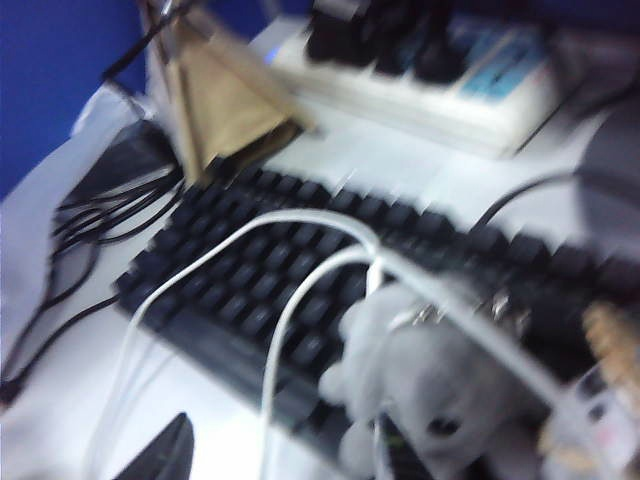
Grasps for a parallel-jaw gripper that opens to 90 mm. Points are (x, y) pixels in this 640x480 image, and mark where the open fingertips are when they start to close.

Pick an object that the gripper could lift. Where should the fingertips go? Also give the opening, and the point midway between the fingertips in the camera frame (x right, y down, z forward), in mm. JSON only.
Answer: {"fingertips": [[280, 289], [343, 302]], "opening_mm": 39, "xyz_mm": [-8, 29, 233]}

